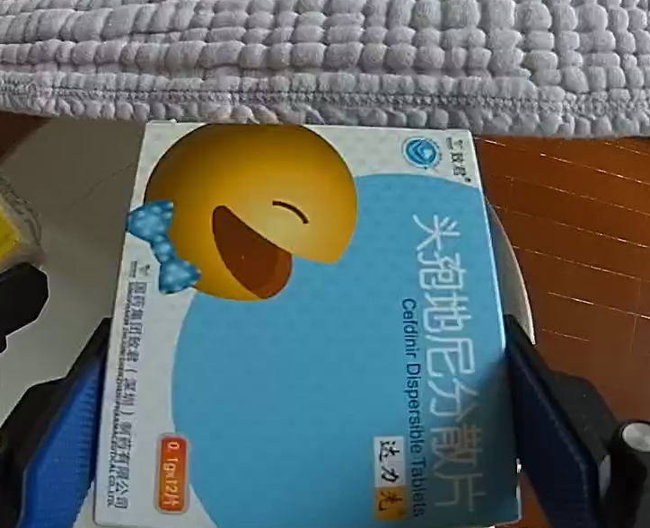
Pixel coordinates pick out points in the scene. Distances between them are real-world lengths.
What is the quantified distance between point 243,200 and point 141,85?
0.070 m

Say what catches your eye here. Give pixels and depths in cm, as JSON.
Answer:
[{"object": "blue medicine box", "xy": [311, 350], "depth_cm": 10.3}]

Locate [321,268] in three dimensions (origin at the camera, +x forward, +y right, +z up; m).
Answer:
(0.110, -0.001, -0.001)

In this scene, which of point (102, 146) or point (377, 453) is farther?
point (102, 146)

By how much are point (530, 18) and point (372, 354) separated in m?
0.110

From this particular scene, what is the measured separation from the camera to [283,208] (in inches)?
4.51

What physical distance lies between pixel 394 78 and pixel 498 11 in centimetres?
4.0

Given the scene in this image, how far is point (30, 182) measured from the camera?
257mm

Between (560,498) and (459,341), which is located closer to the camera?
(560,498)

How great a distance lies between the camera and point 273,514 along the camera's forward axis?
8.9 cm

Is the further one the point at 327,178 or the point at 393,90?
the point at 393,90

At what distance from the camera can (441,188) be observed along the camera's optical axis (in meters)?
0.120

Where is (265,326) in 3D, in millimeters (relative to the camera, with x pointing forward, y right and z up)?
(104, -11, -12)

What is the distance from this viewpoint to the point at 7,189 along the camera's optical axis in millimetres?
164

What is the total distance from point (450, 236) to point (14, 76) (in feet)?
0.507

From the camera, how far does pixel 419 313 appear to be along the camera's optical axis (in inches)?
4.22

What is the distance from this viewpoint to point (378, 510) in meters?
0.091

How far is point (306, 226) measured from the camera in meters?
0.113
